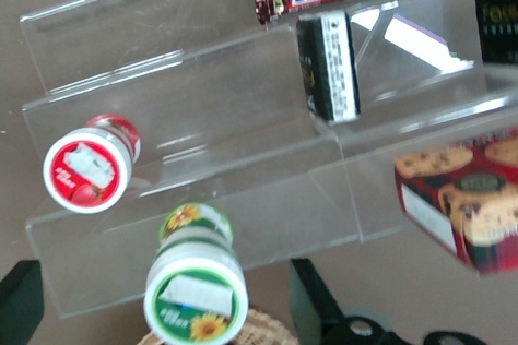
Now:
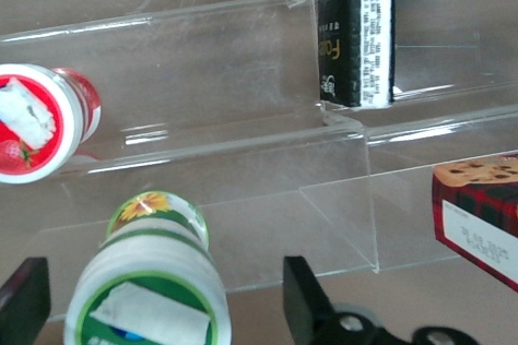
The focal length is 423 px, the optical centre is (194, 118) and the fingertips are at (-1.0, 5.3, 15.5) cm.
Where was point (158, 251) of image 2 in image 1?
[196, 253]
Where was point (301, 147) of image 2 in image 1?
[291, 159]
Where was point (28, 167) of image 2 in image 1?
[100, 201]
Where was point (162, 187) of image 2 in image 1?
[194, 197]
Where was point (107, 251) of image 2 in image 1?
[164, 255]
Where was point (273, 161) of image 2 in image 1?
[272, 170]
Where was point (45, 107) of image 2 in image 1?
[105, 159]
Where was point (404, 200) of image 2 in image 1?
[380, 181]
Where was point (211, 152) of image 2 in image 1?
[226, 170]
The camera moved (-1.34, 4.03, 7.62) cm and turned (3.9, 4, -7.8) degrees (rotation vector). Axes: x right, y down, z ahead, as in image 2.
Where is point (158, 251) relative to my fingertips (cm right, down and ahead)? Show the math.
Same point in image 1: (196, 253)
Lens distortion: small
Without the rotation = (196, 253) rotated by (-3.9, -4, 7.8) degrees = (145, 283)
Parallax in y = 283 - 251 = 32 px
Pixels from centre = 283 - 118 = 165 px
Depth = (focal length · move down - pixels from centre · move ahead) / parallax = (423 · 4.03 - 165 · 7.62) / 32 = (1704.69 - 1257.3) / 32 = 447.39 / 32 = 14.0 cm
Right of the camera = (x - centre x) · depth / focal length = (158 - 194) · 14.0 / 423 = -1.2 cm
Down from the camera = (y - centre y) · depth / focal length = (251 - 118) · 14.0 / 423 = 4.4 cm
From the fingertips = (right, down, depth) - fingertips = (-1.2, 4.4, 14.0) - (-1.0, 5.3, 15.5) = (-0.2, -0.9, -1.5) cm
If I closed now, would that point be between the fingertips? maybe
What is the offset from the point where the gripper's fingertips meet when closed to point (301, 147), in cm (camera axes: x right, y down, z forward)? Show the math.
Same point in image 1: (291, 159)
Lens distortion: small
Without the rotation = (291, 159) rotated by (-3.9, -4, 7.8) degrees = (253, 198)
Parallax in y = 198 - 147 = 51 px
Pixels from centre = 198 - 118 = 80 px
Depth = (focal length · move down - pixels from centre · move ahead) / parallax = (423 · 4.03 - 80 · 7.62) / 51 = (1704.69 - 609.6) / 51 = 1095.09 / 51 = 21.5 cm
Right of the camera = (x - centre x) · depth / focal length = (301 - 194) · 21.5 / 423 = 5.4 cm
Down from the camera = (y - centre y) · depth / focal length = (147 - 118) · 21.5 / 423 = 1.5 cm
From the fingertips = (right, down, depth) - fingertips = (5.4, 1.5, 21.5) - (-1.0, 5.3, 15.5) = (6.4, -3.8, 6.0) cm
If I closed now, would that point be between the fingertips? no
